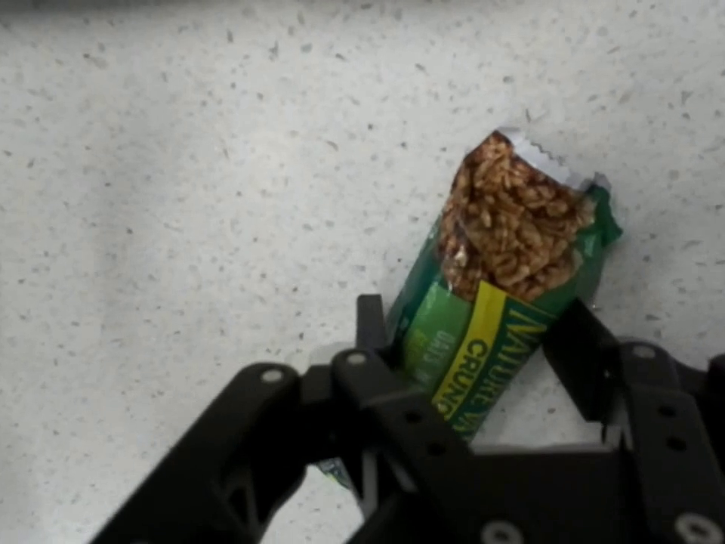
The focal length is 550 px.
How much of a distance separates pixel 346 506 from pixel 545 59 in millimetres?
168

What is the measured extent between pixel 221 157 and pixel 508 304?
0.10m

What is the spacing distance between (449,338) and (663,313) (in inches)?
2.64

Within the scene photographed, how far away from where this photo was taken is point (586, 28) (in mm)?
141

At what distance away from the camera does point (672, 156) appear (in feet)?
0.48

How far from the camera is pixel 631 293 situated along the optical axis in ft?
0.53

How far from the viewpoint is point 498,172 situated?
0.459 feet

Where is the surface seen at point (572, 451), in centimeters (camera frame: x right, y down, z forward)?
(3.6, 3.1, 9.5)

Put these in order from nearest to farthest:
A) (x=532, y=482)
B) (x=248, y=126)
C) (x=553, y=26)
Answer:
1. (x=532, y=482)
2. (x=553, y=26)
3. (x=248, y=126)

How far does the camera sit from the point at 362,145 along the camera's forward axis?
0.529 feet

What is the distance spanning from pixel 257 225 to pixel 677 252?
125 mm

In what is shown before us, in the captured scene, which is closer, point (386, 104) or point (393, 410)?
point (393, 410)

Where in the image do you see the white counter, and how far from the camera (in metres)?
(177,227), 0.182 metres

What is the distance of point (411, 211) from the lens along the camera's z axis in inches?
6.53

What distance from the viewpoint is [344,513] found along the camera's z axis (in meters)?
0.21

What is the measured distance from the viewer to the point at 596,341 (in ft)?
0.43

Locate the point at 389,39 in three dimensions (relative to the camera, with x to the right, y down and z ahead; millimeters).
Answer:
(7, -64, 150)

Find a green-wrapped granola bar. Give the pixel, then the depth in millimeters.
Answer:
(519, 220), 139 millimeters

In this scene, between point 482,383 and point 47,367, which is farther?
point 47,367
